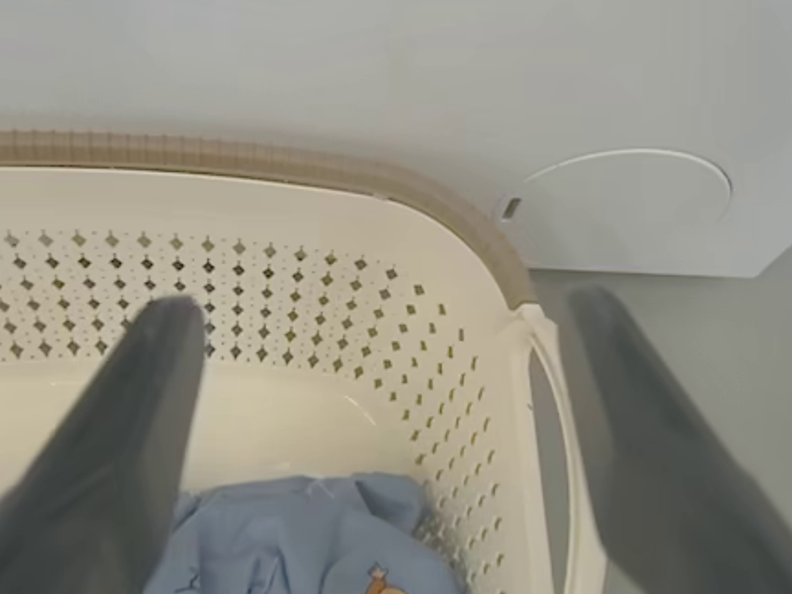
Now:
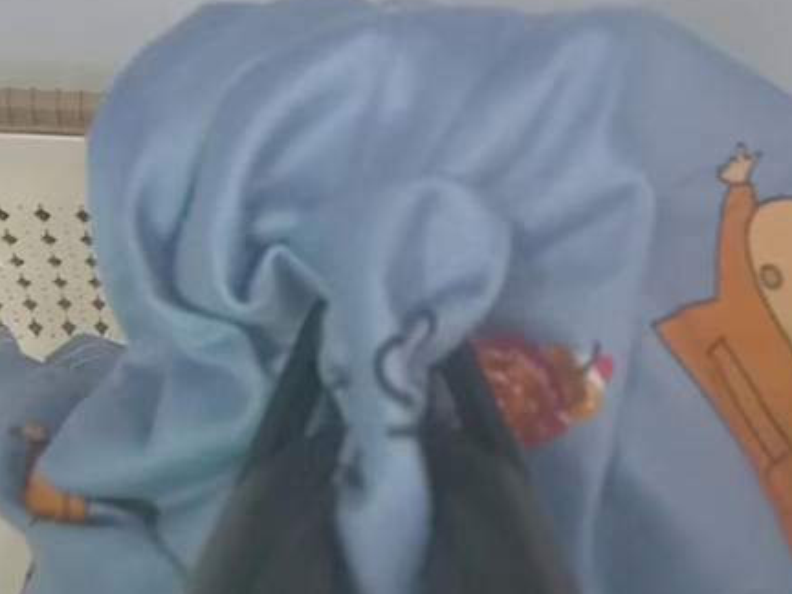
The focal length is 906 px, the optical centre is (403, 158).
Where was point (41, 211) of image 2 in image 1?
[78, 236]
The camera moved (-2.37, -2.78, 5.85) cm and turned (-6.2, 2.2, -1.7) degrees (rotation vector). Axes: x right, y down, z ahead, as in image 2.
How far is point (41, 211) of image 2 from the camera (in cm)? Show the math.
In image 1: (78, 236)
Lens distortion: small
Corrected for the turn = (78, 236) rotated by (6.2, -2.2, 1.7) degrees = (38, 128)
Disparity in y = 128 - 211 = -83 px
Pixels from centre = 128 - 158 = -30 px
Depth = (focal length * move down - pixels from centre * move ahead) / disparity = (906 * (-2.78) - (-30) * 5.85) / (-83) = (-2518.68 - (-175.5)) / (-83) = -2343.18 / (-83) = 28.2 cm
